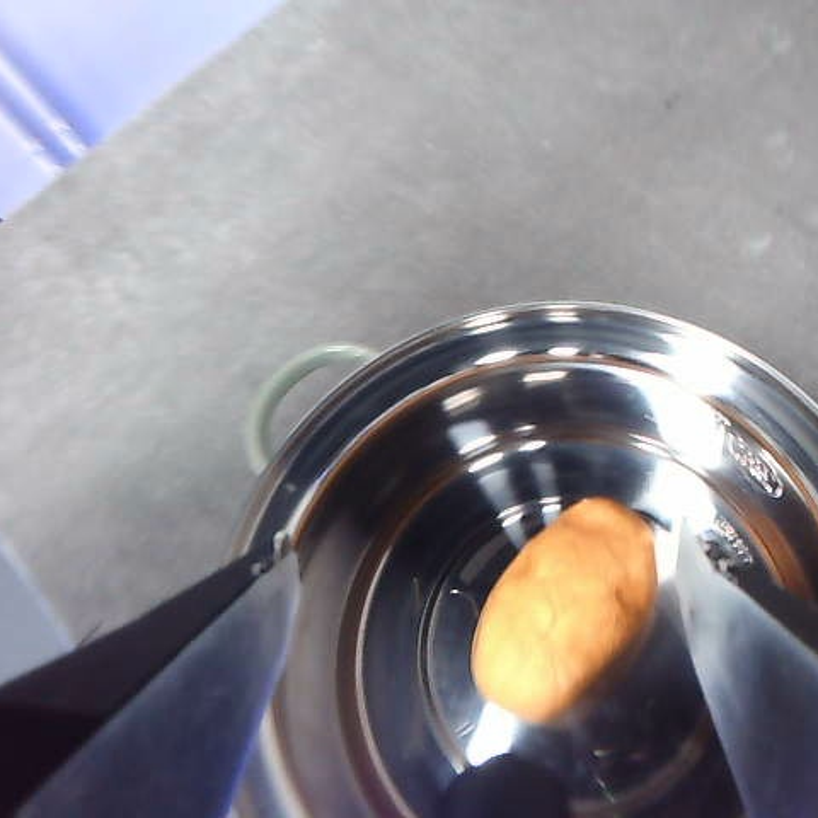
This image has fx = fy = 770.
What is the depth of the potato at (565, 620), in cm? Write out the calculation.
Actual size ≈ 9.0 cm
Endpoints: (515, 716), (626, 506)
Apparent size = √((626 − 515)² + (716 − 506)²) = 238 px
Depth = focal length × actual size / apparent size = 770 × 9.0 / 238 = 29.1 cm
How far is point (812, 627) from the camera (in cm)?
9.8
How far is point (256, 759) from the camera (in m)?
0.261
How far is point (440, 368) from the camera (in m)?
0.307
